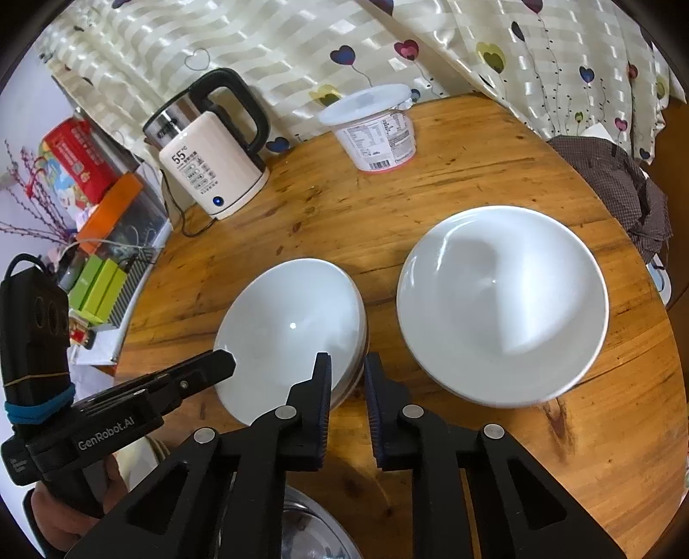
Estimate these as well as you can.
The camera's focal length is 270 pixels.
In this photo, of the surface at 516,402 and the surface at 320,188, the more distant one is the surface at 320,188.
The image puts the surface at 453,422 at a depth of 13.7 cm.
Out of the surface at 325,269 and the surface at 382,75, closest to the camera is the surface at 325,269.
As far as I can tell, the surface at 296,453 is 6.4 cm from the camera.
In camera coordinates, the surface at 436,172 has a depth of 26.5 cm.
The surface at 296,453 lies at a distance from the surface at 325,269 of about 11.5 cm.
